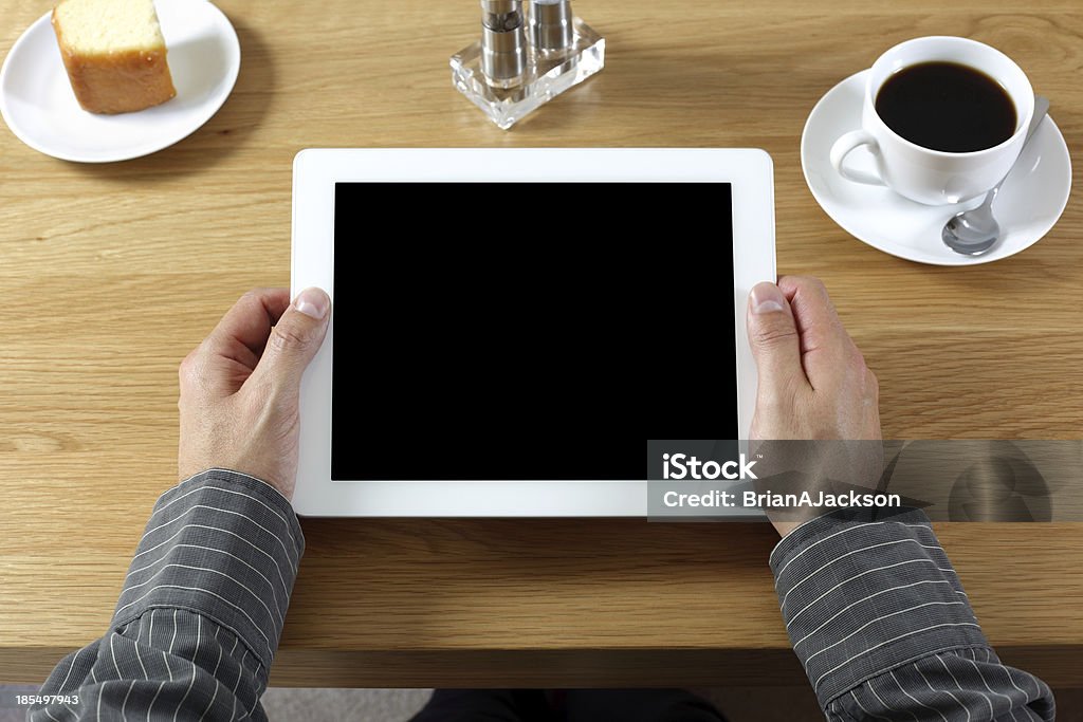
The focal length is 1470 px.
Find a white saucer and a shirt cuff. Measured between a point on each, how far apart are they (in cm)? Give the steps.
White saucer: at (918, 220), depth ≈ 78.6 cm
Shirt cuff: at (867, 596), depth ≈ 69.2 cm
Difference across the image ≈ 19.3 cm
Depth difference = 78.6 - 69.2 = 9.4 cm
Distance = √(difference across the image² + depth difference²) = √(19.3² + 9.4²) = 21.5 cm
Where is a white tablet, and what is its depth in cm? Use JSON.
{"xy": [524, 324], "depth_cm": 73.0}
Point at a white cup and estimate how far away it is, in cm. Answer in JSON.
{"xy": [923, 162], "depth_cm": 74.4}
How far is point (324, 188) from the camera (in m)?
0.745
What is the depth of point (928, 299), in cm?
77.8
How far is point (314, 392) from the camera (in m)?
0.730
